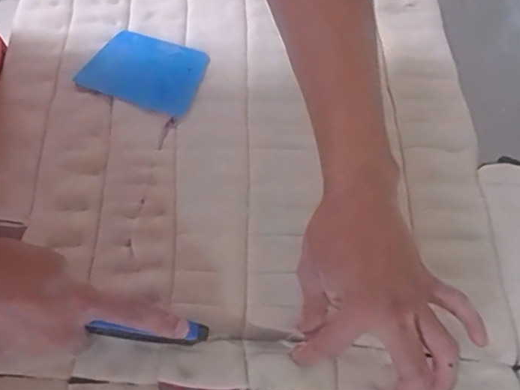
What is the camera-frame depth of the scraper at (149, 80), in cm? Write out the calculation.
Opposite edges: (90, 58), (196, 93)
Actual size parallel to the image plane: about 11.8 cm
Size in pixels = sqrt((196 - 90)^2 + (93 - 58)^2) = 112 px
Focal length: about 530 px
Depth = focal length * actual size / size in pixels = 530 * 11.8 / 112 = 55.8 cm
